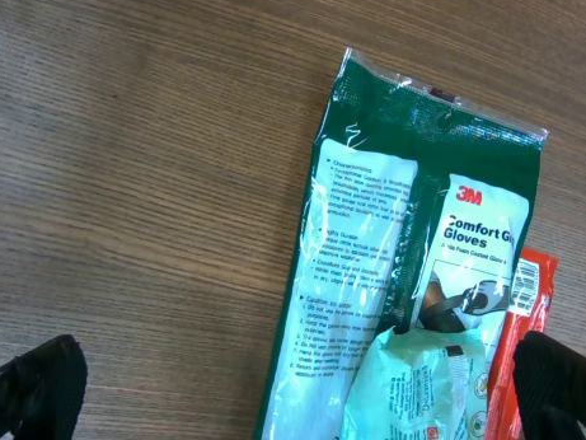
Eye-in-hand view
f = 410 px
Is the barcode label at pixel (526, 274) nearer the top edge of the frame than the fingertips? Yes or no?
yes

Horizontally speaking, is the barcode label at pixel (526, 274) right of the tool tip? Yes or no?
yes

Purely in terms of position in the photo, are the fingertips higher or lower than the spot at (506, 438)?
higher

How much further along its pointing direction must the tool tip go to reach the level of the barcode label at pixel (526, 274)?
0.128 m

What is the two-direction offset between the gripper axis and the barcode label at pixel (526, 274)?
right by 0.130 m and down by 0.065 m

